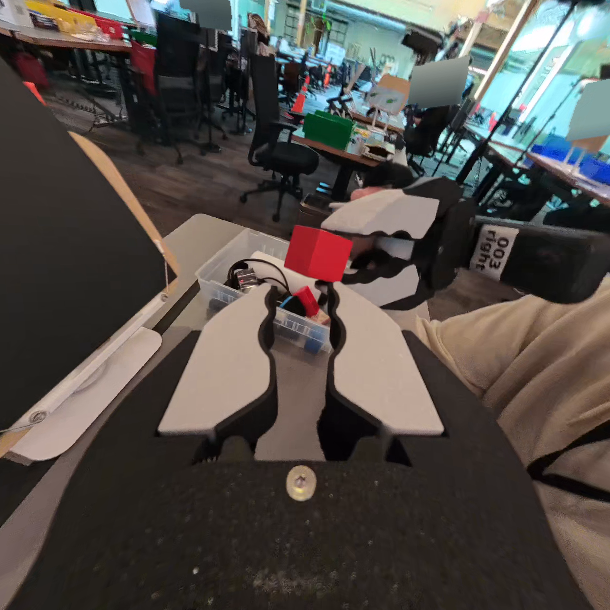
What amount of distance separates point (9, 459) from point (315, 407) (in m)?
0.416

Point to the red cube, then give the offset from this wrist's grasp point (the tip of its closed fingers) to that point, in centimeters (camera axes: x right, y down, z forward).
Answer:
(318, 255), offset (0.9, -1.6, -0.9)

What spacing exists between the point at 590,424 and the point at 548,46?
4.269m

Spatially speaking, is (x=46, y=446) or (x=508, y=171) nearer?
(x=46, y=446)

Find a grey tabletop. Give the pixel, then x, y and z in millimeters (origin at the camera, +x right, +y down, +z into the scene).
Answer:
[298, 389], at (-11, 157, 475)

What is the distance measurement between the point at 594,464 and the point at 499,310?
20.9cm

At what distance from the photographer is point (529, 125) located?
4.010 m

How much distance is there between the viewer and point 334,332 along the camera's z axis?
10.1 centimetres

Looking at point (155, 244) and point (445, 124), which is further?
point (445, 124)

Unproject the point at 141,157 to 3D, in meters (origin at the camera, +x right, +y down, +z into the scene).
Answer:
(-1.604, -1.449, 2.507)

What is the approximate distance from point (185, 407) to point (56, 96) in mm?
4995

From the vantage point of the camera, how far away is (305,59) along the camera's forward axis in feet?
16.340

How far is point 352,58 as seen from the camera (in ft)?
16.061

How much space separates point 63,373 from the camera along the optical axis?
0.276 m

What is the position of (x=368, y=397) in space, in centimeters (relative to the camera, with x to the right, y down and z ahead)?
(1.7, 2.5, 7.0)

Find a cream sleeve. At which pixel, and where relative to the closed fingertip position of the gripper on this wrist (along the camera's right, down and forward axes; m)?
(512, 353), offset (0.312, 0.083, 0.240)

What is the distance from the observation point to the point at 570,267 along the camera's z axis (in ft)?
0.503

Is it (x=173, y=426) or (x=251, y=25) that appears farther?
(x=251, y=25)

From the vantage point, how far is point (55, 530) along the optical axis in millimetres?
46

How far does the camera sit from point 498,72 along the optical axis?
4520mm

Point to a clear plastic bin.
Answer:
[228, 261]
